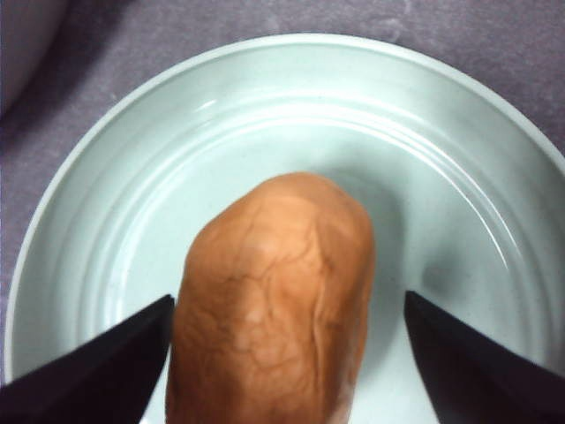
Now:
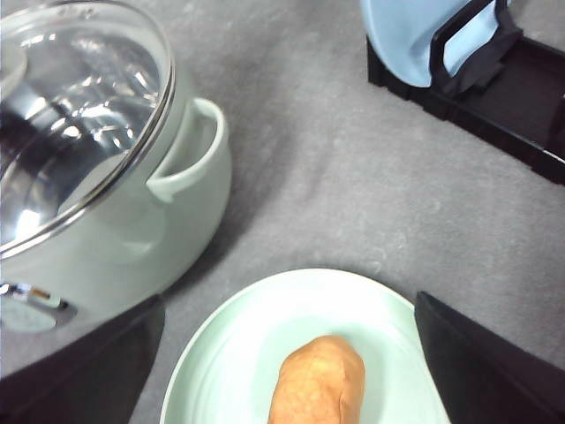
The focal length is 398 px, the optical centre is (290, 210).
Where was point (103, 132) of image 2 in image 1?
out of view
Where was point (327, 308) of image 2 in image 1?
[296, 124]
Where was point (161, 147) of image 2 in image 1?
out of view
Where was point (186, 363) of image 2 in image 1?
[37, 249]
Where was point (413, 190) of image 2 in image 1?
out of view
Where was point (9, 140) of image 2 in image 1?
out of view
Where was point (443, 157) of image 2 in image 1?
out of view
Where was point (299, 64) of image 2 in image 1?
out of view
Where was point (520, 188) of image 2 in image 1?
out of view
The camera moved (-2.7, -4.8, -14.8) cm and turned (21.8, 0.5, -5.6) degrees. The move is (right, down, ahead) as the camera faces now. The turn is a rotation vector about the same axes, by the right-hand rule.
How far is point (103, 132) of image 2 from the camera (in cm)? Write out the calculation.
Match in image 1: out of view, so can't triangulate
Estimated depth ~ 39.1 cm
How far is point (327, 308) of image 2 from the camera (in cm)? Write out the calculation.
Match in image 1: (296, 124)
Lens distortion: small
Corrected for the turn = (296, 124) rotated by (-21.8, -0.5, 5.6) degrees = (293, 278)
Disparity in x = 293 - 327 = -34 px
Pixels from centre = 293 - 290 = 3 px
Depth = (focal length * move right - pixels from centre * move ahead) / disparity = (398 * (-2.7) - 3 * (-14.8)) / (-34) = (-1074.6 - (-44.4)) / (-34) = -1030.2 / (-34) = 30.3 cm
